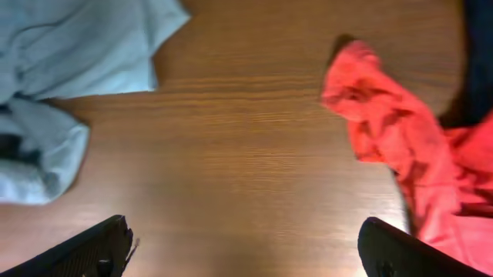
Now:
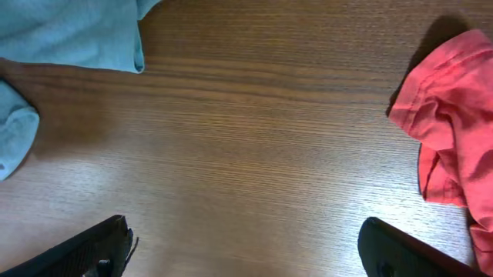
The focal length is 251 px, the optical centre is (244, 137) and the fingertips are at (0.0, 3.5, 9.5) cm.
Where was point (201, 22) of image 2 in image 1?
[190, 55]
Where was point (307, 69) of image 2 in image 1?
[261, 77]
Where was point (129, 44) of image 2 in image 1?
[144, 72]
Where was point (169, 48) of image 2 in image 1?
[169, 73]
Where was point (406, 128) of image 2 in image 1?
[333, 109]
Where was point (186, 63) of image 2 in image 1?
[182, 82]
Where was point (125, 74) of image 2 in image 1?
[143, 94]
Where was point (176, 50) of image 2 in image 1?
[174, 74]
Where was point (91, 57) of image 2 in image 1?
[120, 85]
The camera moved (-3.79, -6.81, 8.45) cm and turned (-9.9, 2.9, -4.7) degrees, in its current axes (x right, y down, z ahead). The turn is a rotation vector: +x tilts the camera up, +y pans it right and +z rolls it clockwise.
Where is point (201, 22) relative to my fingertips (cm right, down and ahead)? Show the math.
Same point in image 1: (190, 55)
Lens distortion: small
Corrected for the turn = (190, 55) rotated by (9.9, -2.9, 4.7) degrees = (181, -3)
Shift in y = -3 - 22 = -25 px
Pixels from centre = -3 - 137 = -140 px
Depth = (focal length · move down - pixels from centre · move ahead) / shift = (251 · (-6.81) - (-140) · 8.45) / (-25) = (-1709.31 - (-1183)) / (-25) = -526.31 / (-25) = 21.1 cm
Right of the camera = (x - centre x) · depth / focal length = (201 - 244) · 21.1 / 251 = -3.6 cm
Down from the camera = (y - centre y) · depth / focal length = (22 - 137) · 21.1 / 251 = -9.7 cm
Offset = (right, down, depth) - fingertips = (-3.6, -9.7, 21.1) - (0.0, 3.5, 9.5) = (-3.6, -13.2, 11.6) cm
Between the fingers? no
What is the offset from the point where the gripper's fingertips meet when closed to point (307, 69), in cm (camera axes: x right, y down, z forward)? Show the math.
Same point in image 1: (261, 77)
Lens distortion: small
Corrected for the turn = (261, 77) rotated by (9.9, -2.9, 4.7) degrees = (256, 30)
Shift in x = 256 - 307 = -51 px
Pixels from centre = 256 - 244 = 12 px
Depth = (focal length · move right - pixels from centre · move ahead) / shift = (251 · (-3.79) - 12 · 8.45) / (-51) = (-951.29 - 101.4) / (-51) = -1052.69 / (-51) = 20.6 cm
Right of the camera = (x - centre x) · depth / focal length = (307 - 244) · 20.6 / 251 = 5.2 cm
Down from the camera = (y - centre y) · depth / focal length = (69 - 137) · 20.6 / 251 = -5.6 cm
Offset = (right, down, depth) - fingertips = (5.2, -5.6, 20.6) - (0.0, 3.5, 9.5) = (5.2, -9.1, 11.1) cm
Between the fingers? no
